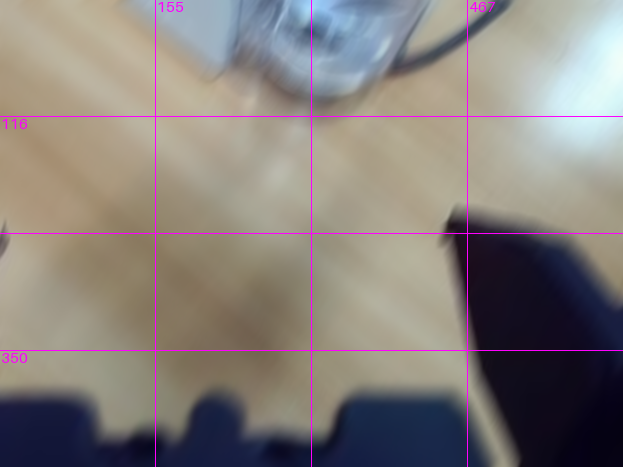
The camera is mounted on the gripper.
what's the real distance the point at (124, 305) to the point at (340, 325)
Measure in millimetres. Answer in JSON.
{"estimate_mm": 102}
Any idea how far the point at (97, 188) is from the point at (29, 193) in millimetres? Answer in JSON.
{"estimate_mm": 33}
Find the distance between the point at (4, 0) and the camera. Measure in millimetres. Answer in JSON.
{"estimate_mm": 290}
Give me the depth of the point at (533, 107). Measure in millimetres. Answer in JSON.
{"estimate_mm": 337}
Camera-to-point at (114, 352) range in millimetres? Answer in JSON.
{"estimate_mm": 248}
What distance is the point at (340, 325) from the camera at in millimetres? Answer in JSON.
{"estimate_mm": 276}
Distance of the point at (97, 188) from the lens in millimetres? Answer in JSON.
{"estimate_mm": 270}
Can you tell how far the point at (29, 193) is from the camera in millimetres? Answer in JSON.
{"estimate_mm": 262}
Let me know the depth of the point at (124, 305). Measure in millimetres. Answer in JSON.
{"estimate_mm": 255}
